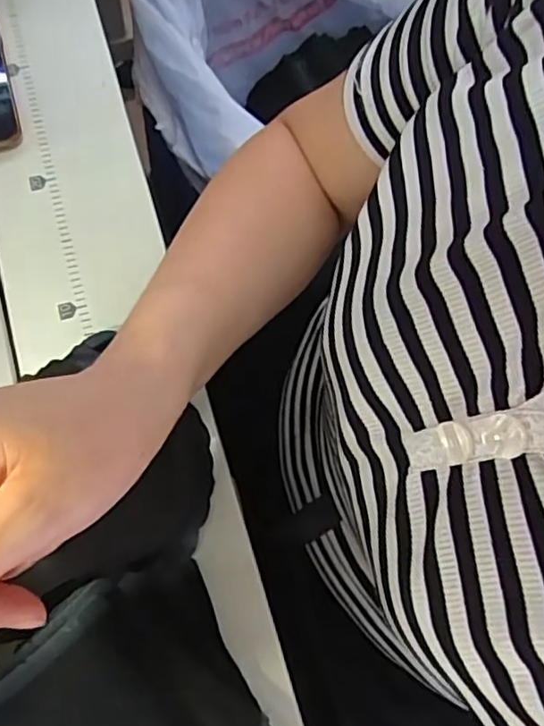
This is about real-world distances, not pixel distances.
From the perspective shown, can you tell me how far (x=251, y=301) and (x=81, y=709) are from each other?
21.3 centimetres

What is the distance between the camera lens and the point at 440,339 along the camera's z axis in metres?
0.244

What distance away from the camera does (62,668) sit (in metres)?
0.305

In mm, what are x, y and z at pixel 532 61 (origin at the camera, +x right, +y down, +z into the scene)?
(89, -106, 220)

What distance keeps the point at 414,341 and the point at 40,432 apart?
0.479 ft

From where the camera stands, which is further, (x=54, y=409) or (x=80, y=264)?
(x=80, y=264)

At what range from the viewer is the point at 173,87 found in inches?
24.90

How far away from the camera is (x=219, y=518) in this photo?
0.386m

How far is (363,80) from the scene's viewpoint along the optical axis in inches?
11.88

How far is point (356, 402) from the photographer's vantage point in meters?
0.280

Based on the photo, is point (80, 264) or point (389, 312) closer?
point (389, 312)

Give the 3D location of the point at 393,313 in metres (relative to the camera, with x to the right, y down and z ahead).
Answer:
(0.047, -0.021, 0.256)

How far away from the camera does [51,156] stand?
422 millimetres

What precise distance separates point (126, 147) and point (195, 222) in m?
0.156

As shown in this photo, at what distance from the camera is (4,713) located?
298 mm

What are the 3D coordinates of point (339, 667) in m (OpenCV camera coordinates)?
(0.046, 0.226, 0.500)

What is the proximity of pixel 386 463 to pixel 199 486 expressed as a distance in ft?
0.479

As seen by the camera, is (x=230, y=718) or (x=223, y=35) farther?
(x=223, y=35)

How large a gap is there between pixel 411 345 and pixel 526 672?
11.6 cm

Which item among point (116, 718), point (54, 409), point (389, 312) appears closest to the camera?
point (54, 409)

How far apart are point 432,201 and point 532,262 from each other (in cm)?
4.8

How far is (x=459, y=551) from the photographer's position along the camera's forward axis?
0.241m

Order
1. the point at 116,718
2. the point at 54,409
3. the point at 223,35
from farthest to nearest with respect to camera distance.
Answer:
the point at 223,35
the point at 116,718
the point at 54,409
